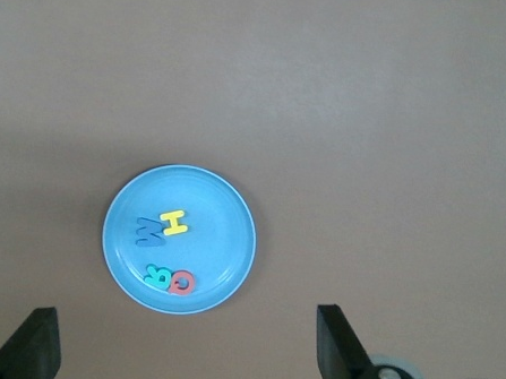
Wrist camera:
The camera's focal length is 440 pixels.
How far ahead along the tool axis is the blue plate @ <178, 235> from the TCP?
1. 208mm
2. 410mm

2

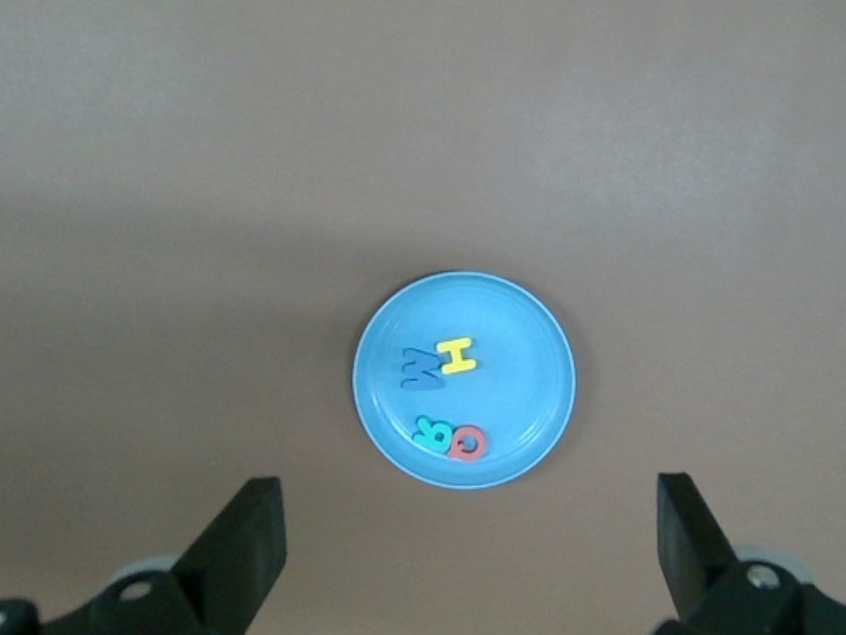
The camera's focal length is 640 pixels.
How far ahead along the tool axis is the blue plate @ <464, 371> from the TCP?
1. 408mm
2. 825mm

1

